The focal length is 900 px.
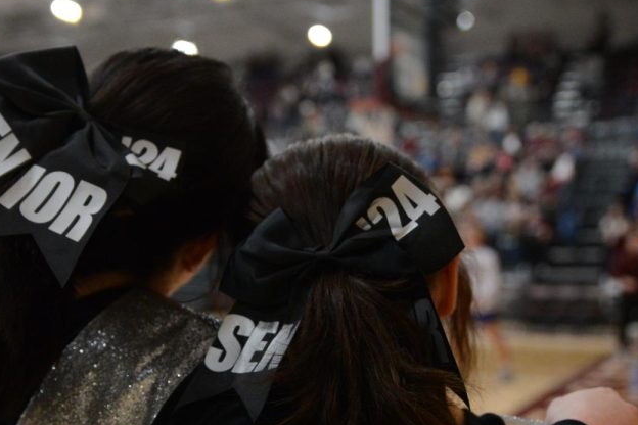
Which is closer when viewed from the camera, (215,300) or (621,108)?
(215,300)

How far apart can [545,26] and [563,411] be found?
73.9 feet

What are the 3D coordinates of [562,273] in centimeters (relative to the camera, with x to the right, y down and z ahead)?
(383, 98, 1489)

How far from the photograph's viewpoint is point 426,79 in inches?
429

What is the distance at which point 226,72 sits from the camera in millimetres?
1102

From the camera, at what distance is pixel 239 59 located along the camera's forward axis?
82.6 ft

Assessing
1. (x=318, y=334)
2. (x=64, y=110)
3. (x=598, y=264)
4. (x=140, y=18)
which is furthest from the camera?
(x=140, y=18)

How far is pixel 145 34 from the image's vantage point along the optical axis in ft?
65.6

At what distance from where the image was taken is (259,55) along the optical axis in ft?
81.9

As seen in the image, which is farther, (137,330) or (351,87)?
(351,87)

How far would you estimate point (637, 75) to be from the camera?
20159mm

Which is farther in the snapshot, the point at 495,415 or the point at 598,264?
the point at 598,264

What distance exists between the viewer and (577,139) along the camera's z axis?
17.7 metres

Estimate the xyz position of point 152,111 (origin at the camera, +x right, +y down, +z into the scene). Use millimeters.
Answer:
(-190, -116, 1028)

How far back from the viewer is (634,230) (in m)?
10.9

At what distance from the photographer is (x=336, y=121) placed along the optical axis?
20.5 metres

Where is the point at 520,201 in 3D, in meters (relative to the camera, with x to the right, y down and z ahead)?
(3.42, -0.17, 16.06)

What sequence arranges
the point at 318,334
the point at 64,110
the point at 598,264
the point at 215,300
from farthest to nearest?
the point at 598,264 → the point at 215,300 → the point at 64,110 → the point at 318,334

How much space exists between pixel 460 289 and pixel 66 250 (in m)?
0.49

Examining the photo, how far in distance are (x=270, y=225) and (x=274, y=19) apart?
21.4 metres

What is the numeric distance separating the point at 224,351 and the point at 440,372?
21 centimetres

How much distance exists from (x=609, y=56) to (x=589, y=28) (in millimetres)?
1812

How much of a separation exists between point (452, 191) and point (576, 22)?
8574mm
